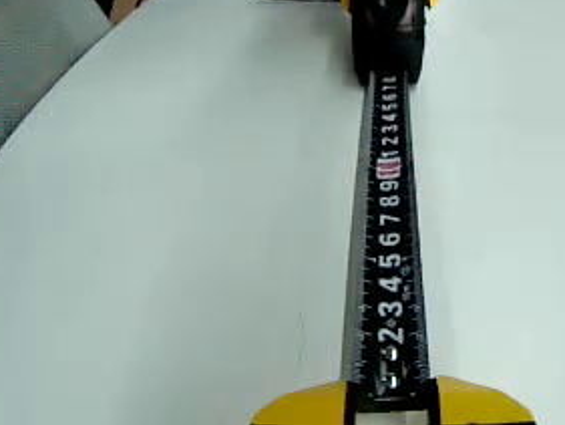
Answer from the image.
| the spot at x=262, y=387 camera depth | 14 centimeters |
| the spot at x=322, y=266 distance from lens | 17 centimeters |
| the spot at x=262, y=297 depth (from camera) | 17 centimeters |
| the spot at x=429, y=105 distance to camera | 23 centimeters |
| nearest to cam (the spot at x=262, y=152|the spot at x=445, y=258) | the spot at x=445, y=258 |
